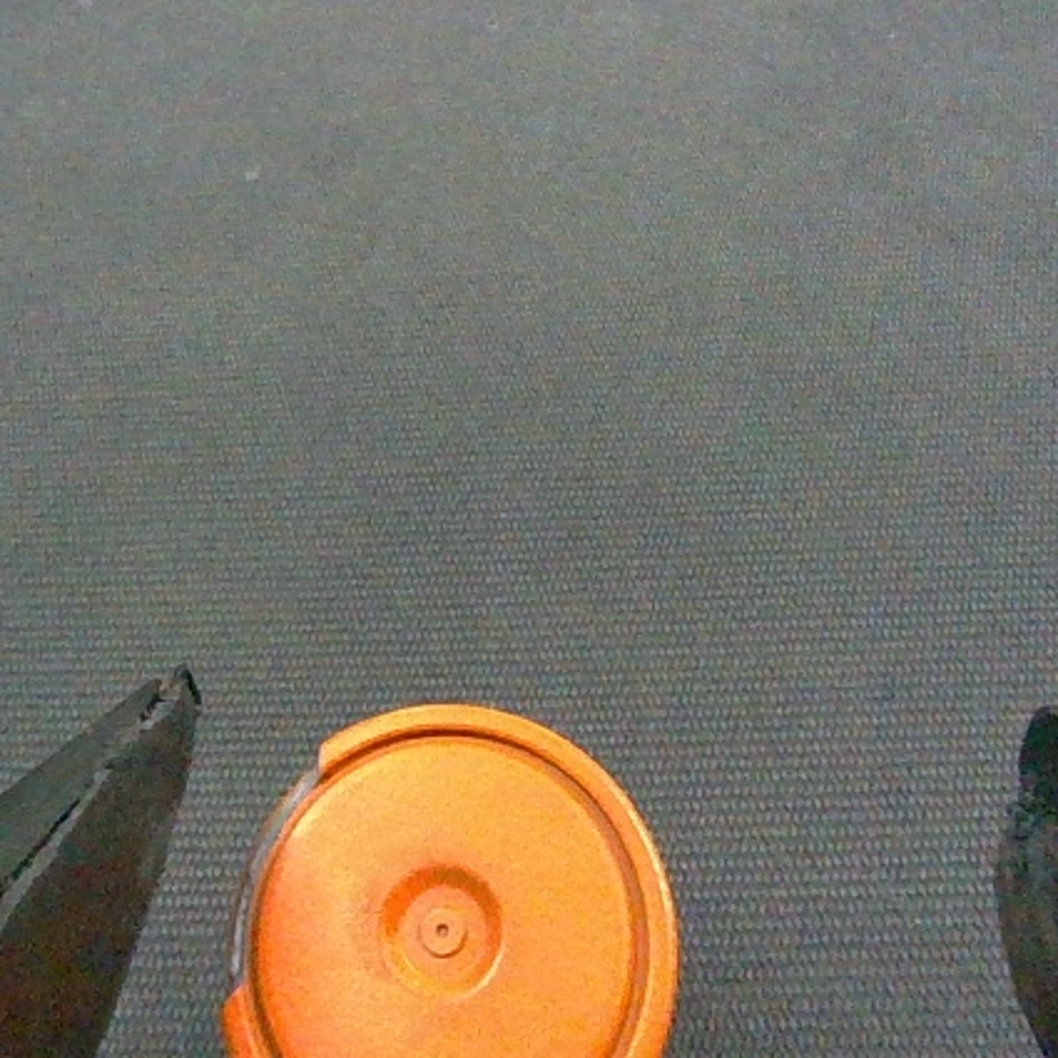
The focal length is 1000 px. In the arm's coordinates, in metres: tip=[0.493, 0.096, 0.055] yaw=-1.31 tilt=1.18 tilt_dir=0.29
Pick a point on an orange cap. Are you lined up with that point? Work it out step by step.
Orange cap: at (456, 899)
Where the gripper would land if lowered vertically: (570, 735)
Offset right in the picture ≈ -0.011 m
Offset up in the picture ≈ -0.016 m
Picture right, in the arm's axes = (cos(yaw), sin(yaw)) = (cos(-1.31), sin(-1.31)) = (0.258, -0.966)
Picture up, in the arm's axes = (-sin(yaw), cos(yaw)) = (0.966, 0.258)
Move = offset right · picture right + offset up · picture up = -0.011 · (0.258, -0.966) + (-0.016) · (0.966, 0.258) = (-0.018, 0.006) m
Target = tip + move = (0.493, 0.096) + (-0.018, 0.006) = (0.475, 0.102) m
Distance to move = √((-0.018)² + 0.006²) = 0.019 m
Lined up (within 0.02 m)? 0.019 < 0.02, so yes
